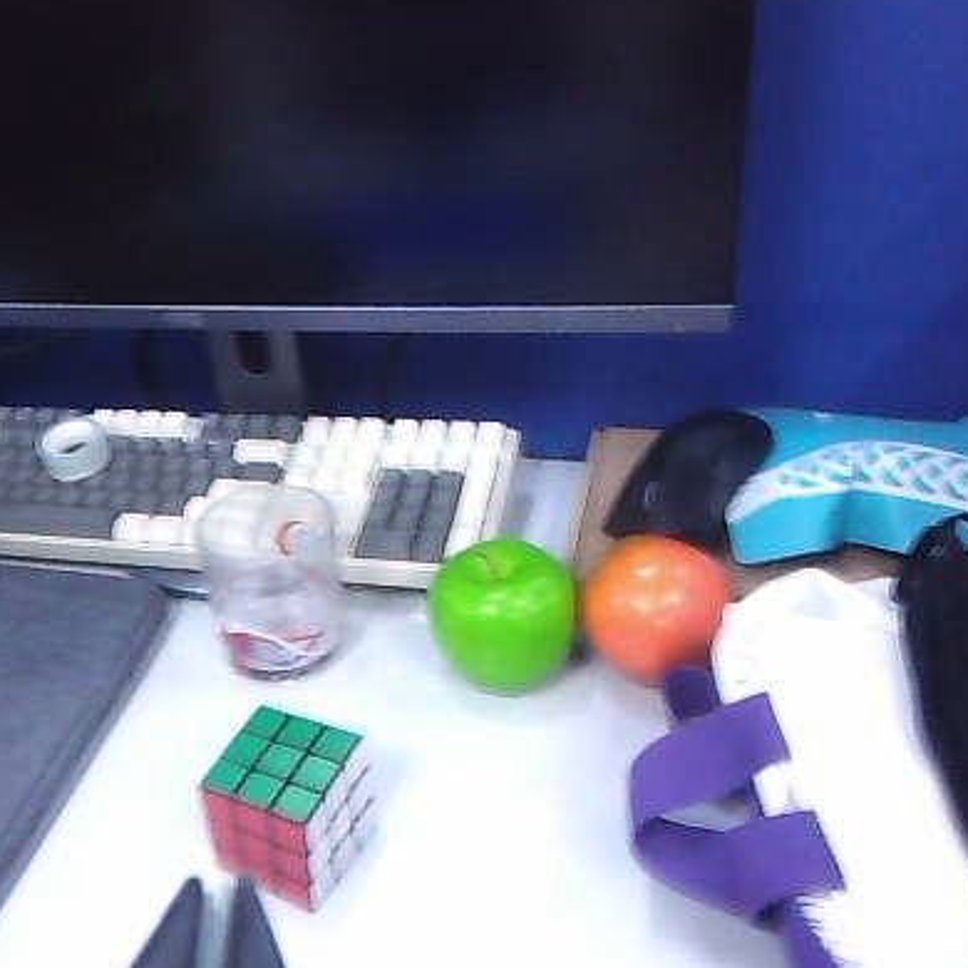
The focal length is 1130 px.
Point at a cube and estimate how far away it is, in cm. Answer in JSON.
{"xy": [289, 790], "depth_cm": 49.2}
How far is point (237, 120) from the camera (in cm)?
58.3
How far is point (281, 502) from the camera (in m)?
0.652
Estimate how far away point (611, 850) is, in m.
0.512
